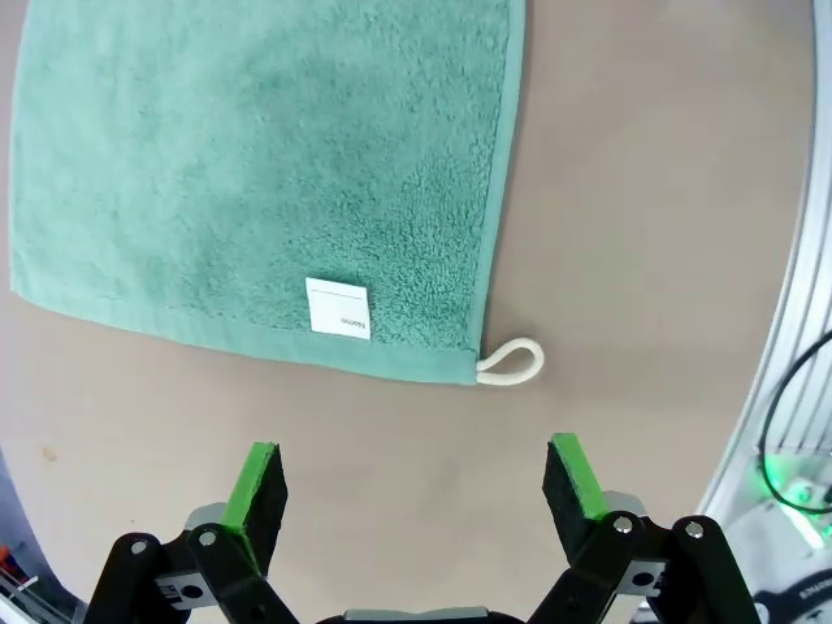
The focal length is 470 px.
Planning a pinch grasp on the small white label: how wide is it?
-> 3 centimetres
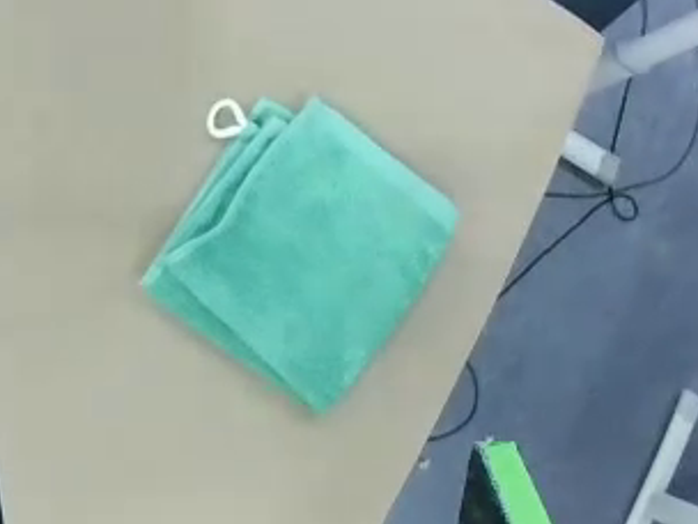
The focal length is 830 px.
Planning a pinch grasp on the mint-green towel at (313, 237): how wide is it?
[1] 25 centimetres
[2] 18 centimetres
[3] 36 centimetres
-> [2] 18 centimetres
